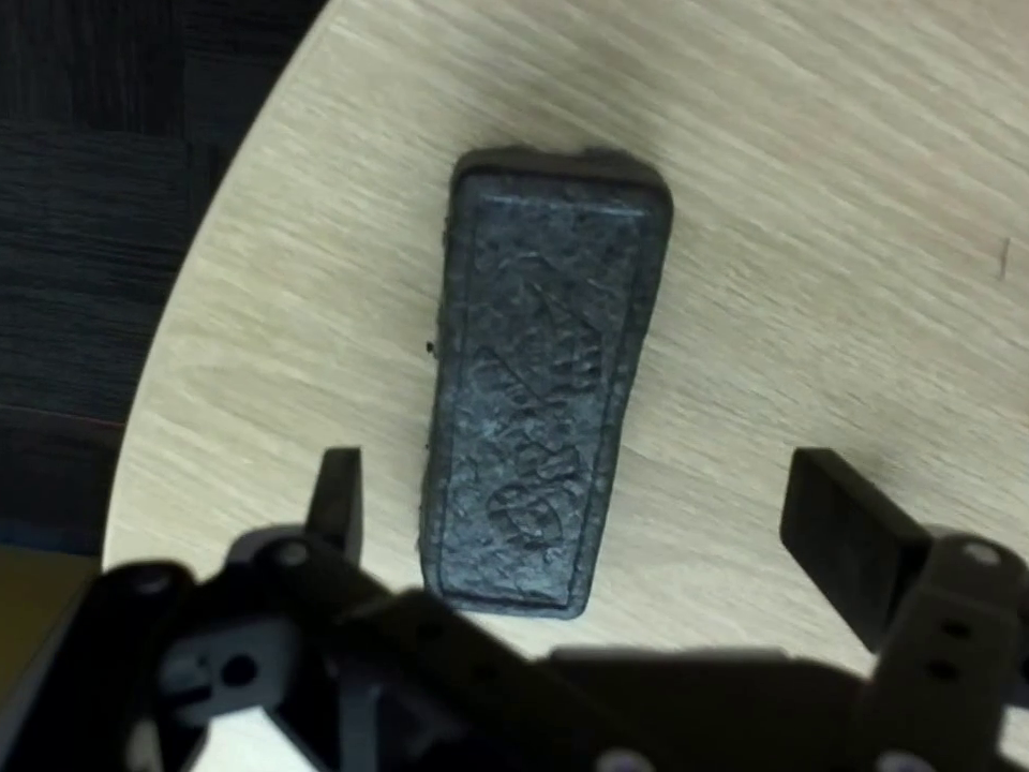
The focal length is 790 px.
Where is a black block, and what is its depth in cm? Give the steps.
Location: (557, 226)
Edges: (439, 371), (630, 390)
Span in pixels = √((630 − 439)² + (390 − 371)²) = 192 px
Physical span ≈ 4.6 cm
Distance = focal length × physical span ÷ span in pixels = 790 × 4.6 ÷ 192 = 18.9 cm
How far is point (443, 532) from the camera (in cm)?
21.3
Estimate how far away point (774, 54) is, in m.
0.179
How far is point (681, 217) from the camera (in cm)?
19.8
